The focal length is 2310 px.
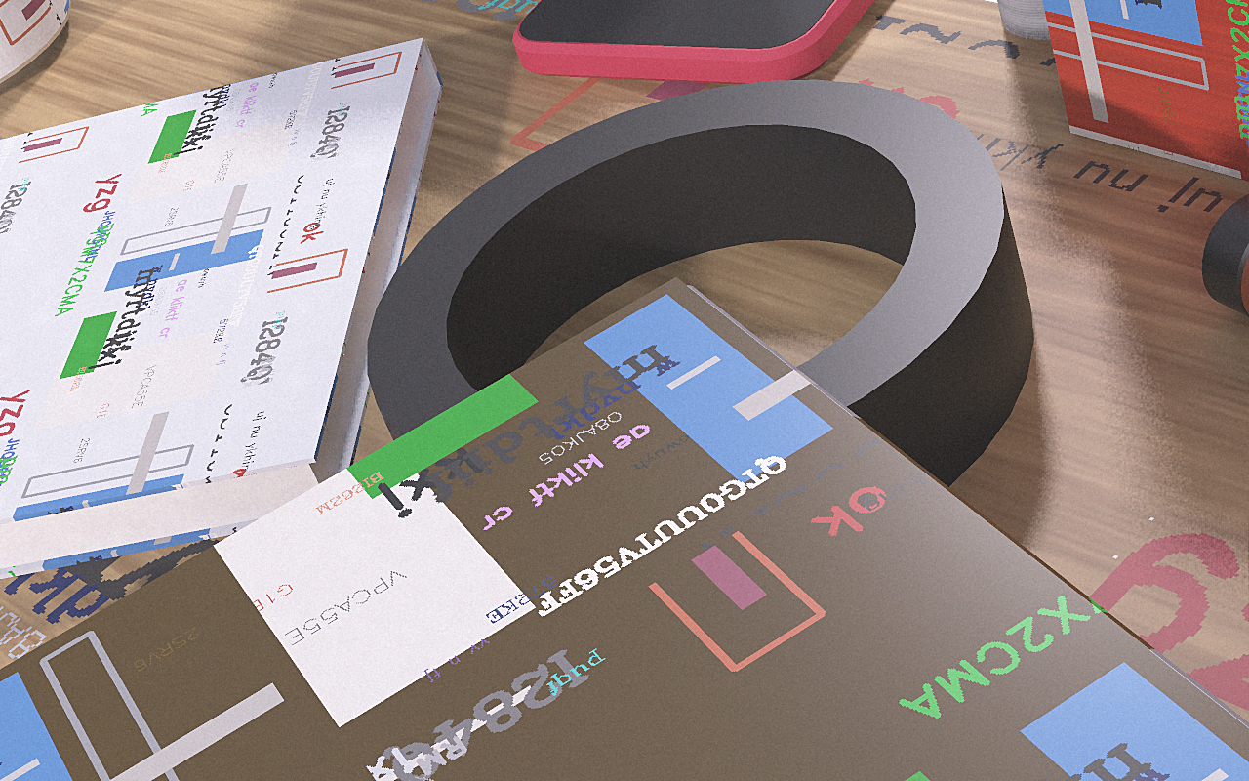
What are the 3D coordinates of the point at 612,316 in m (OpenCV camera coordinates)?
(-0.002, -0.009, 0.292)

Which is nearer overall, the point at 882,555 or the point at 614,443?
the point at 882,555

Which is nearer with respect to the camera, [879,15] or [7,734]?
[7,734]

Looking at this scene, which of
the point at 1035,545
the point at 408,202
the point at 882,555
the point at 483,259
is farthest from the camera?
the point at 408,202

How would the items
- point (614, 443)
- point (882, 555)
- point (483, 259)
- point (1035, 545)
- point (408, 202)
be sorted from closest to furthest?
point (882, 555), point (614, 443), point (1035, 545), point (483, 259), point (408, 202)

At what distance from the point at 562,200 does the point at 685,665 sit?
16.5cm

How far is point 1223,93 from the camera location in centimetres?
36.5

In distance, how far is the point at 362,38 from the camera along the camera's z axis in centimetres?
51.1

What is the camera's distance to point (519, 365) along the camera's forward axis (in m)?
0.393

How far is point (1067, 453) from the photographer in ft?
1.101

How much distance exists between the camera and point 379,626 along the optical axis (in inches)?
10.15

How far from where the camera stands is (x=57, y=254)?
0.448 metres

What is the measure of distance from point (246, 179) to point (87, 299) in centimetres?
4.0

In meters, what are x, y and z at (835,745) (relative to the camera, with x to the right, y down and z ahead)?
(0.020, 0.034, 0.224)

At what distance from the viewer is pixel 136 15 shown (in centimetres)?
55.8

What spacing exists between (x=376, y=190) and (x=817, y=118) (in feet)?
0.304

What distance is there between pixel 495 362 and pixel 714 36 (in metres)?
0.097

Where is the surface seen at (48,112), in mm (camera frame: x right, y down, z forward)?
(-132, -64, 529)

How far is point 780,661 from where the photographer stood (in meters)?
0.235

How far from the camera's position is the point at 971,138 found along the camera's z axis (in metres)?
0.363

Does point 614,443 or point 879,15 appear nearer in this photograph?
point 614,443

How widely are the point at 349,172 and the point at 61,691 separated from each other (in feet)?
0.623

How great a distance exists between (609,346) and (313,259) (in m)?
0.143
